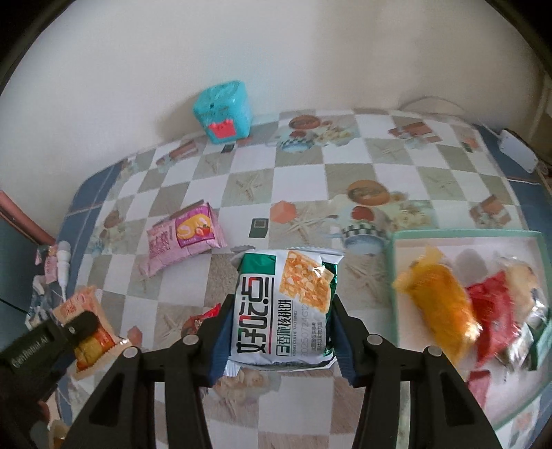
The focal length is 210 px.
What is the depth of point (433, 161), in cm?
23.6
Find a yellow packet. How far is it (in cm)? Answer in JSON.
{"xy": [430, 283], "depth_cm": 13.5}
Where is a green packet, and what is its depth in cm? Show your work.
Position in the image: (284, 289)
Opposite edges: (234, 307), (330, 310)
Size in pixels = √((330 - 234)² + (310 - 307)²) = 96 px
Physical size ≈ 4.7 cm
Depth = focal length × physical size / size in pixels = 210 × 4.7 / 96 = 10.3 cm
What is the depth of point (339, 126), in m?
0.295
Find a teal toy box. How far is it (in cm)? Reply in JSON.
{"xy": [221, 108], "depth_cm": 25.5}
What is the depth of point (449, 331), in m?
0.116
